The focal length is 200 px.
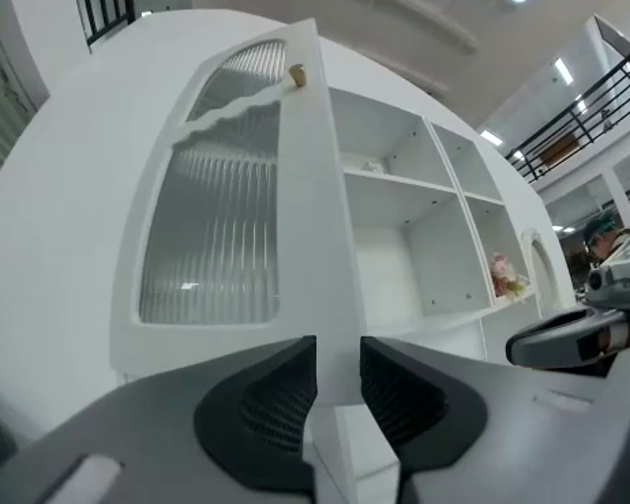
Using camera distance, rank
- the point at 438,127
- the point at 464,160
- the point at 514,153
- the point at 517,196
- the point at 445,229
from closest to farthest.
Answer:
the point at 445,229, the point at 438,127, the point at 464,160, the point at 517,196, the point at 514,153

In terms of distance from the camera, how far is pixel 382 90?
0.996 m

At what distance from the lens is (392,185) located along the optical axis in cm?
42.2

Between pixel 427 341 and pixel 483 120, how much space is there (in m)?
5.071

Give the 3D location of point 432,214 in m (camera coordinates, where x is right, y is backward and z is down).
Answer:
(0.345, -0.540, -0.110)

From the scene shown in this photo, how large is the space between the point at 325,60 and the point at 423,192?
1.138 meters

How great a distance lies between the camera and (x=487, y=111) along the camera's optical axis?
9.594ft

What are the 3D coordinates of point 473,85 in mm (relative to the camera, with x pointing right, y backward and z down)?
(3395, -2934, -3692)

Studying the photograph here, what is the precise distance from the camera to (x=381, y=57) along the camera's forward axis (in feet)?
9.953

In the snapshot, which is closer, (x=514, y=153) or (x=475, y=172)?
(x=475, y=172)

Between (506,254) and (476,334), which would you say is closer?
(506,254)

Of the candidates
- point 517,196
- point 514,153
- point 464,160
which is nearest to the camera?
point 464,160

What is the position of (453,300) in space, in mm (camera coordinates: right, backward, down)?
(369, -477, 135)

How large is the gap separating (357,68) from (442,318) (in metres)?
1.468

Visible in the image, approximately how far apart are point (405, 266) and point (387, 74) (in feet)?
4.753

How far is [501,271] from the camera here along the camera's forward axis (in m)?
0.397

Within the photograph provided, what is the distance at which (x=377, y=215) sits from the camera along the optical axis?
21.82 inches

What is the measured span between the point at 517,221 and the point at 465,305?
45.37 inches

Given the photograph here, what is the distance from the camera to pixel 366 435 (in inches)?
16.82

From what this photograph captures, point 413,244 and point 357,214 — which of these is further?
point 413,244

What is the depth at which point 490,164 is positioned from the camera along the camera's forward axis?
1128mm

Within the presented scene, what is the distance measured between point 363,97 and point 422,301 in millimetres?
647

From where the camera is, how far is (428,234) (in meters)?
0.561
